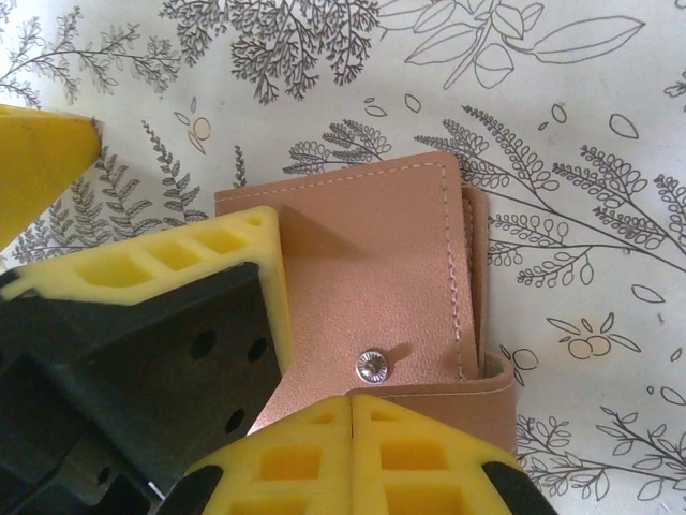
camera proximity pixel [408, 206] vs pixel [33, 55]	pixel [408, 206]
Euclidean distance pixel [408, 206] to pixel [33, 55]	174 millimeters
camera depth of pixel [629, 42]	87 millimeters
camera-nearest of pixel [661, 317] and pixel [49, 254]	pixel [661, 317]
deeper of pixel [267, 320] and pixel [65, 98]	pixel [65, 98]
